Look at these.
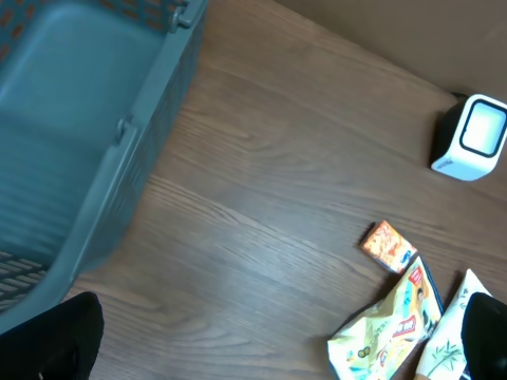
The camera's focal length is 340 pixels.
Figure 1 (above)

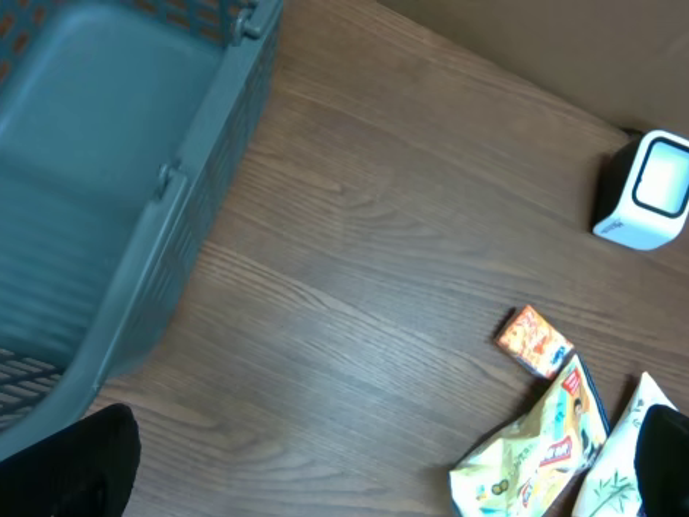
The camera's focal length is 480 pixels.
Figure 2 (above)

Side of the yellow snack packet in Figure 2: right.
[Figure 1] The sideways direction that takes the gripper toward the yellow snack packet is right.
